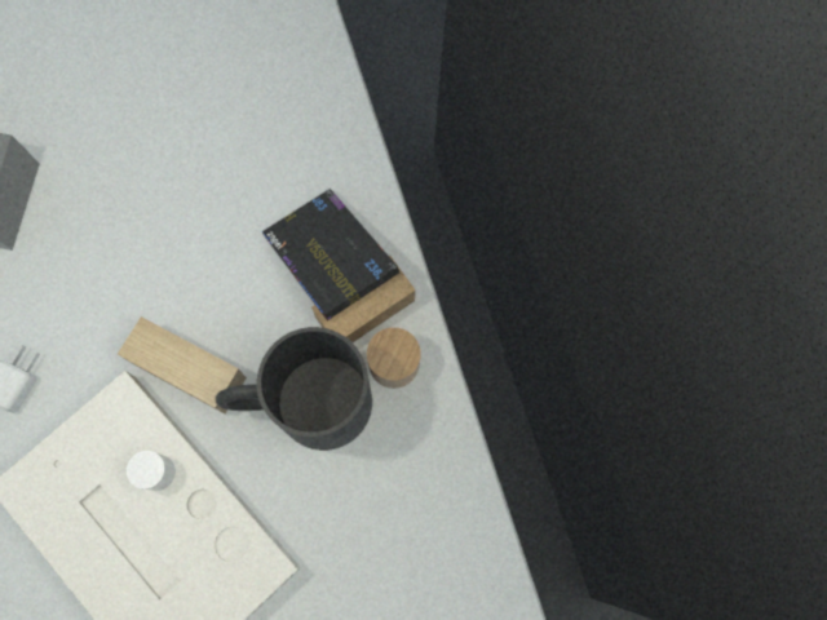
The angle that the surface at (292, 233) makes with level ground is 23 degrees.
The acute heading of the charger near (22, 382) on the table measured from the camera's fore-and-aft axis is 23 degrees.
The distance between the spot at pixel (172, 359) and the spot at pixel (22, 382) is 4.8 inches.
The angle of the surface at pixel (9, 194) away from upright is 0 degrees.
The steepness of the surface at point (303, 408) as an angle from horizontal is 0 degrees.
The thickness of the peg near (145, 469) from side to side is 1.0 inches.
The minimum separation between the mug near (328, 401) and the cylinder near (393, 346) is 0.2 inches.
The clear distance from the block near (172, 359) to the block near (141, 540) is 0.3 inches.
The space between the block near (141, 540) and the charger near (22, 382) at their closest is 1.5 inches.
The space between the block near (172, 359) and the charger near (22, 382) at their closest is 2.8 inches.
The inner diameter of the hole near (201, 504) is 0.9 inches.
